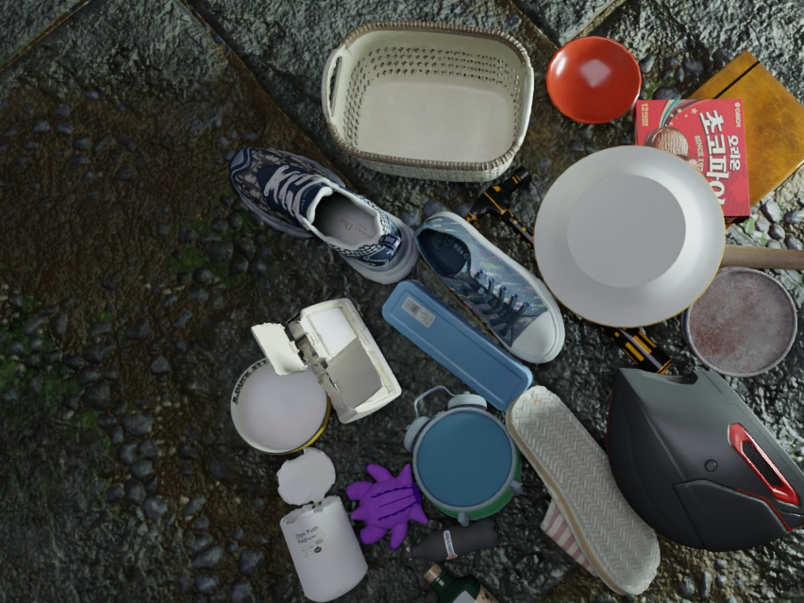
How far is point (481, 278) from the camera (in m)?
1.006
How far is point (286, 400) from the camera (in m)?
1.004
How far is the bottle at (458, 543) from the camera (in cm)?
101.6
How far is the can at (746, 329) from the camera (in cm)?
104.1
